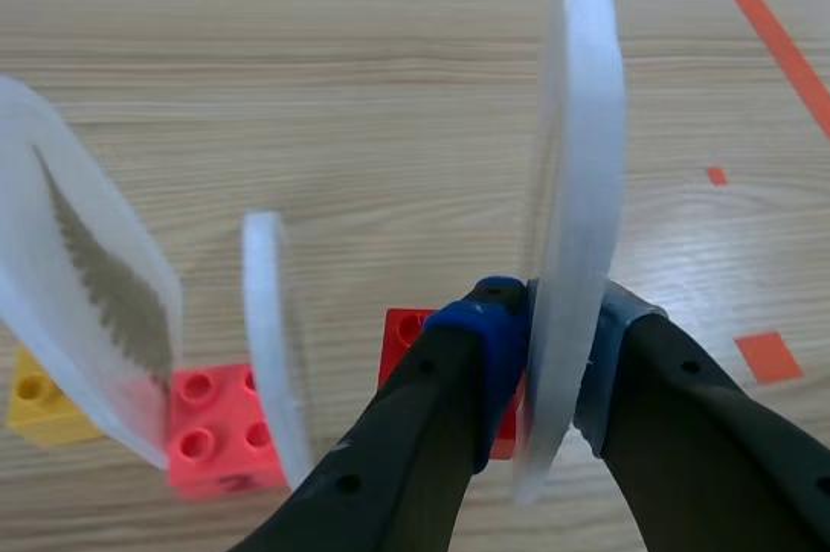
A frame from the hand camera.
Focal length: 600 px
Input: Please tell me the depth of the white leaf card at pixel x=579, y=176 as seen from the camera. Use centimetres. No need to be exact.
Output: It's roughly 9 centimetres from the lens.
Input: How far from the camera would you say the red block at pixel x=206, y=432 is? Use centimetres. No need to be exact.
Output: The red block at pixel x=206, y=432 sits about 16 centimetres away.
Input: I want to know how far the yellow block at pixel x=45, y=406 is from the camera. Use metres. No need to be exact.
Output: I'd estimate 0.16 metres.
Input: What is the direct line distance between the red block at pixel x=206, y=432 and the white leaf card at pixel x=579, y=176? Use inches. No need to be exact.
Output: My estimate is 5 inches.
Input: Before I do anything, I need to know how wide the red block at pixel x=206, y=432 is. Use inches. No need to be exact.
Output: The red block at pixel x=206, y=432: about 1 inch.
